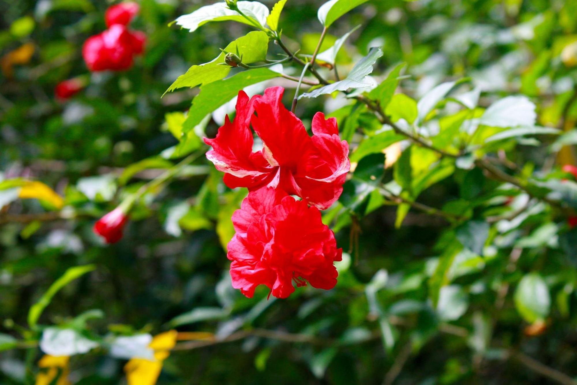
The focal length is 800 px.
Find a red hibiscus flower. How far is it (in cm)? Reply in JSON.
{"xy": [280, 150], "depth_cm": 50.6}
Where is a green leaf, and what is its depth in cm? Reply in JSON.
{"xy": [215, 66], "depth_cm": 52.4}
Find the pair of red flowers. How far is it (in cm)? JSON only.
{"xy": [269, 201], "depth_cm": 50.1}
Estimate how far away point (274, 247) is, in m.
0.485
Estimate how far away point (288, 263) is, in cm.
49.1
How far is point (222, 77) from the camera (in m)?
0.539
